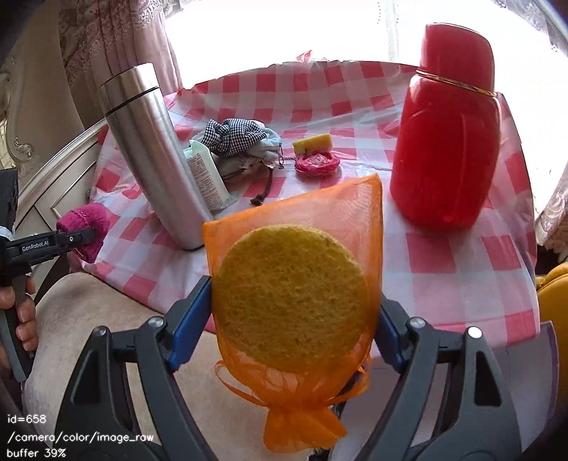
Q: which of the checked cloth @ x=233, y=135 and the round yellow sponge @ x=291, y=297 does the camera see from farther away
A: checked cloth
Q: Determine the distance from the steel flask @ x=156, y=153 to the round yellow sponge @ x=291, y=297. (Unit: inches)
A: 7.1
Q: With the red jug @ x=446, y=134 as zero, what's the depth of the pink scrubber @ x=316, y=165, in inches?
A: 6.8
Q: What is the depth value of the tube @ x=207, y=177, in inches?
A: 10.5
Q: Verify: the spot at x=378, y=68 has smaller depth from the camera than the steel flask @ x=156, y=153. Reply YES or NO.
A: NO.
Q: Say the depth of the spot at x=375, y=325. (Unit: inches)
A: 3.4
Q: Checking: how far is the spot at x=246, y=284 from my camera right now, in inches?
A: 3.5
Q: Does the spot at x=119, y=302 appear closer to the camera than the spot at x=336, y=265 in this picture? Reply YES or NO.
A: NO.
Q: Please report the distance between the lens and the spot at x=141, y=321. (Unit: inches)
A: 7.4
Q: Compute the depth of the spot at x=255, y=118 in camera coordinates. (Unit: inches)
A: 22.6
